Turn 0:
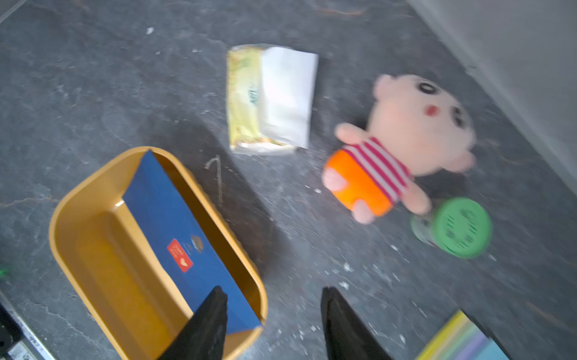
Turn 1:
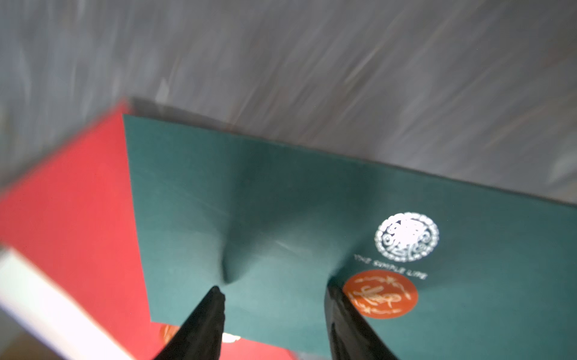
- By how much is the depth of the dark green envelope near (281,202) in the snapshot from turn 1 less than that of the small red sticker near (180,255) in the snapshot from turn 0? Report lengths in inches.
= 6.6
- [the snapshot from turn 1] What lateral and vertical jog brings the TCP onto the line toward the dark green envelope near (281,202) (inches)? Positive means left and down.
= 0.0, -1.7
